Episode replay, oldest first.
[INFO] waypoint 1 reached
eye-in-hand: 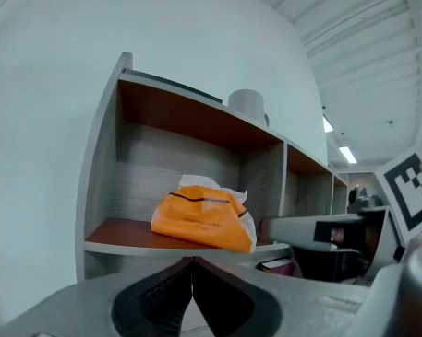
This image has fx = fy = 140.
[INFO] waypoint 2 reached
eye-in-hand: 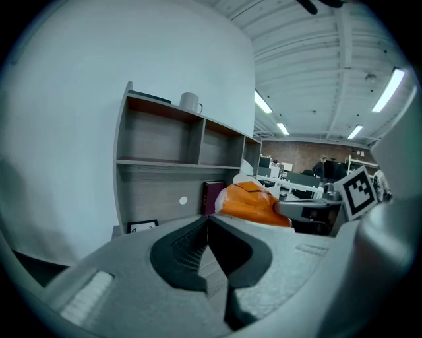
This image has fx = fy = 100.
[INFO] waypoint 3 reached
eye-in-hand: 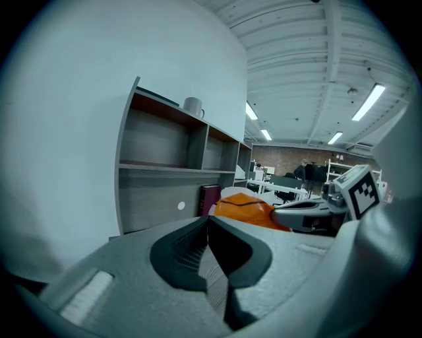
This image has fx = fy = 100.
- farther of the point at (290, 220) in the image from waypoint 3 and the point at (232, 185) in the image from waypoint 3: the point at (232, 185) in the image from waypoint 3
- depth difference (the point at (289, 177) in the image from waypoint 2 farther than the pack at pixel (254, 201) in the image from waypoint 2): 203 centimeters
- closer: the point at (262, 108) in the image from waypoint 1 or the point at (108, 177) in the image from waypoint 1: the point at (108, 177) in the image from waypoint 1
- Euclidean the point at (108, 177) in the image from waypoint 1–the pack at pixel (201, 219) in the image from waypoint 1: 17 centimeters
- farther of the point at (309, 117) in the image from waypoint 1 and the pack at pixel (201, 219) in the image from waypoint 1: the point at (309, 117) in the image from waypoint 1
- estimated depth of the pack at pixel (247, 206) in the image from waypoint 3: 15 centimeters
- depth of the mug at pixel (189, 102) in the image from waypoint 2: 38 centimeters
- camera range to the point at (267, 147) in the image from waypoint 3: 494 centimeters
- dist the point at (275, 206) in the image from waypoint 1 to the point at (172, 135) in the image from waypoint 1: 26 centimeters
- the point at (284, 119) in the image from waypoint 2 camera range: 317 centimeters
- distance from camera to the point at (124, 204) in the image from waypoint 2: 35 centimeters
